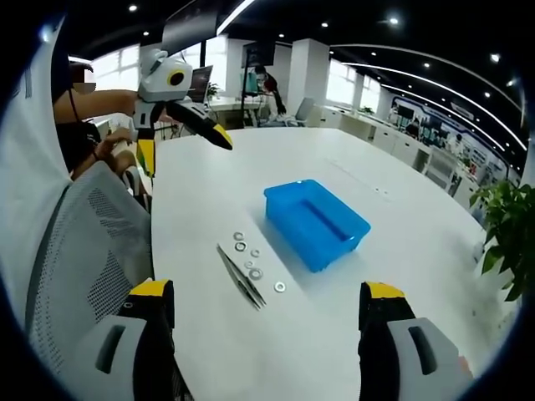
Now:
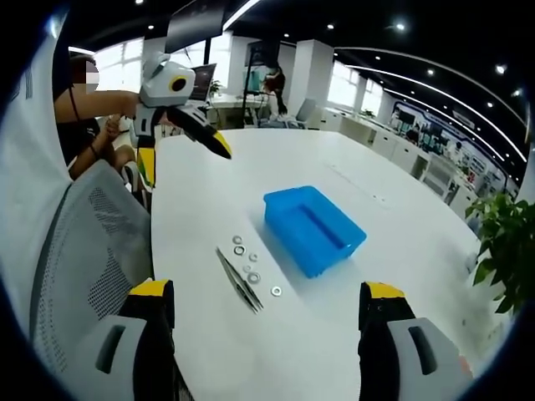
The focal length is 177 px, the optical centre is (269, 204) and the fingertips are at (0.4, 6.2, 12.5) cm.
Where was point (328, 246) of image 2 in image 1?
[331, 239]
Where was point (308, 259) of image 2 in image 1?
[311, 253]
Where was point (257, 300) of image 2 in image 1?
[260, 296]
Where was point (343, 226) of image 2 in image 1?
[347, 219]
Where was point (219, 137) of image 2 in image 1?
[219, 129]
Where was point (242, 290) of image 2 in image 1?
[244, 286]
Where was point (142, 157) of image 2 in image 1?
[141, 148]
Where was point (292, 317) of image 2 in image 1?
[297, 313]
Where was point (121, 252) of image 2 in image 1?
[122, 254]
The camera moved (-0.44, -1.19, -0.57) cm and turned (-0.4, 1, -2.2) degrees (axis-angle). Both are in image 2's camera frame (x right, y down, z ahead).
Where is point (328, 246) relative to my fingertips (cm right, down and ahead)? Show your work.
In image 1: (331, 239)
Lens distortion: small
With the camera's turn undone = (331, 239) rotated by (0.4, -1, 2.2) degrees = (326, 240)
Shift in y = 240 - 246 = -6 px, too small to triangulate
Estimated depth ~ 31.0 cm
Right of the camera ~ 11.0 cm
Down from the camera ~ 8.0 cm
From the fingertips = (right, down, depth) - fingertips = (11.0, 8.0, 31.0) - (0.4, 6.2, 12.5) = (10.6, 1.8, 18.5) cm
Between the fingers? no
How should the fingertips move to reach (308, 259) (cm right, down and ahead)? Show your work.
In image 1: (311, 253)
Lens distortion: small
With the camera's turn undone = (311, 253) rotated by (0.4, -1, 2.2) degrees = (306, 253)
Shift in y = 253 - 259 = -6 px, too small to triangulate
Estimated depth ~ 24.5 cm
Right of the camera ~ 5.7 cm
Down from the camera ~ 8.1 cm
From the fingertips = (right, down, depth) - fingertips = (5.7, 8.1, 24.5) - (0.4, 6.2, 12.5) = (5.3, 1.9, 12.0) cm
Between the fingers? no
